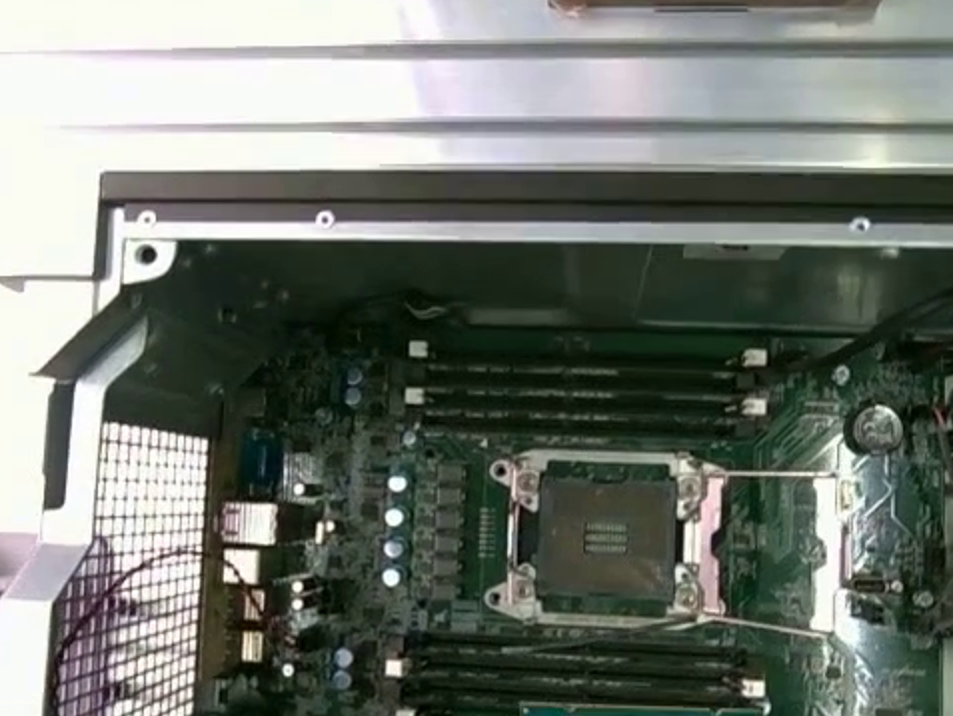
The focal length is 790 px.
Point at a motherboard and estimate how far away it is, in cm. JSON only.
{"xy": [494, 527], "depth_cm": 34.3}
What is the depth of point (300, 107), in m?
0.386
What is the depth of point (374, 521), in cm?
34.7
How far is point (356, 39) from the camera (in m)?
0.385
